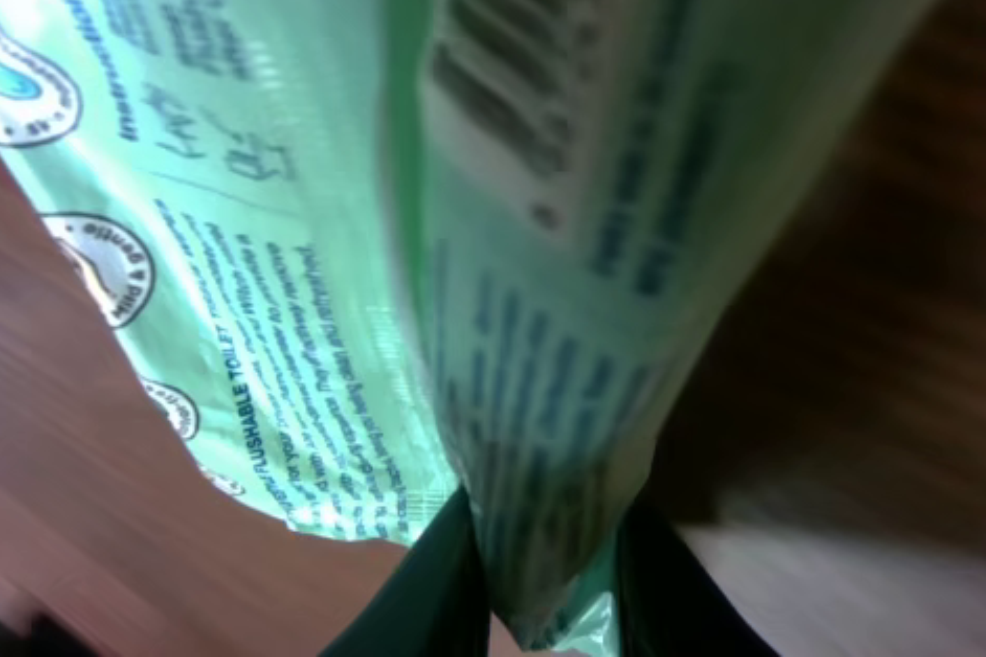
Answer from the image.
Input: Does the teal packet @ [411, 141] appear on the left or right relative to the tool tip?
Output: Left
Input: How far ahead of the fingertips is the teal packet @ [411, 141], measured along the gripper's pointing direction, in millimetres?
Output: 22 mm
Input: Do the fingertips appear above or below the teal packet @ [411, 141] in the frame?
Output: Below
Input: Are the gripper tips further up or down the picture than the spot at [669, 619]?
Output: Up
